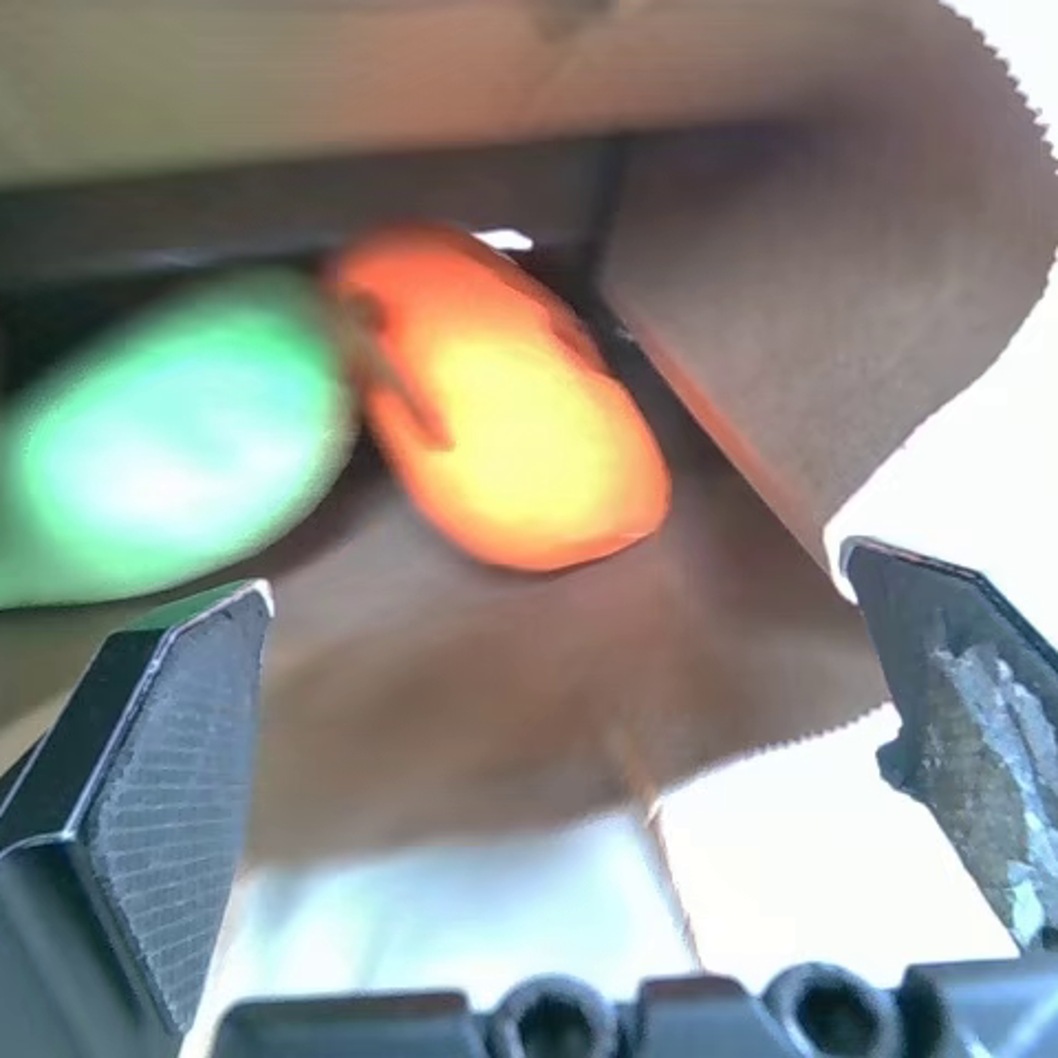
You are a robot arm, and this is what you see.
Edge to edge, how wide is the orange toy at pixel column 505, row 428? 0.049 metres
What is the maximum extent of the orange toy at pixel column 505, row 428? 0.080 metres
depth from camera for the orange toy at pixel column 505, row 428 0.167 metres
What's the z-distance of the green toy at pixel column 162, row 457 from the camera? 0.161 metres
